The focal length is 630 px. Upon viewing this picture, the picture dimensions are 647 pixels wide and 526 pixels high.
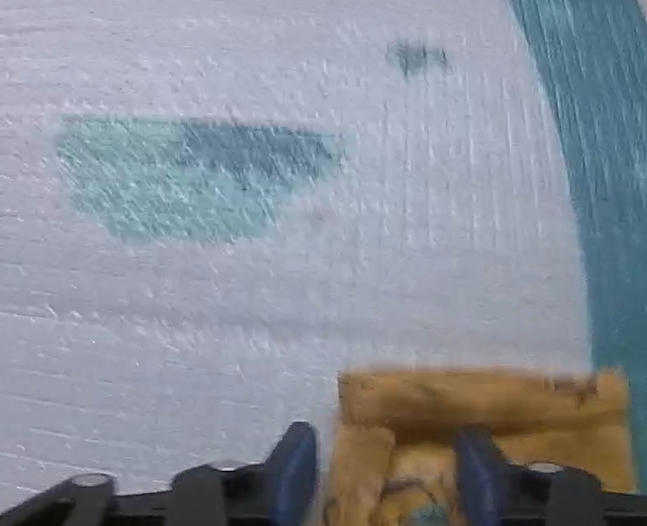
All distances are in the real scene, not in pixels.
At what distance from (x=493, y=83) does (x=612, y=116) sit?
50mm

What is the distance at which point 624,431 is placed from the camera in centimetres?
16.1

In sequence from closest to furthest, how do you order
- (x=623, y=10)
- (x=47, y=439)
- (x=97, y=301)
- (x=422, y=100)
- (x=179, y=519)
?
(x=179, y=519)
(x=47, y=439)
(x=97, y=301)
(x=422, y=100)
(x=623, y=10)

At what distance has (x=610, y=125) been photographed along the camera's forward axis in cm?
22.2

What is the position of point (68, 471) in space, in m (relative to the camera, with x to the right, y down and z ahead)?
(-0.071, 0.055, 0.156)

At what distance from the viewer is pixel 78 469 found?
0.16 m

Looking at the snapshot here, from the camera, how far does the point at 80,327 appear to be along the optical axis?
0.578 ft

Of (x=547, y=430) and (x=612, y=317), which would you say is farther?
(x=612, y=317)

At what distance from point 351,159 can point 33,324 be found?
11.5cm

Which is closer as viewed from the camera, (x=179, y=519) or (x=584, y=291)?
(x=179, y=519)

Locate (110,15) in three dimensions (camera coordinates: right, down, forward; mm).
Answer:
(-92, -105, 243)

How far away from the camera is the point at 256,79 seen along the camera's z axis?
0.23m

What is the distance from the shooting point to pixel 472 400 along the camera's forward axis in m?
0.16

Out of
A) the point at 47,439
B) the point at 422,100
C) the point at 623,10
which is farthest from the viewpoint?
the point at 623,10

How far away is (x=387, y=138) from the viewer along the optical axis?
21.2 cm

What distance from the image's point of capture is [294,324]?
17.9 cm

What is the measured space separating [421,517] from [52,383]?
109mm

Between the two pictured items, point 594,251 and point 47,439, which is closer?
point 47,439

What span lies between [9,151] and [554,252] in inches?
7.59

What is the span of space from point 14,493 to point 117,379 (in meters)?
0.04

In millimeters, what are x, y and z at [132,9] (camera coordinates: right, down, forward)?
(-82, -107, 244)

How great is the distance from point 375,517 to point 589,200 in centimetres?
12.9

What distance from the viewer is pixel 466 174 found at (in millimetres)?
206
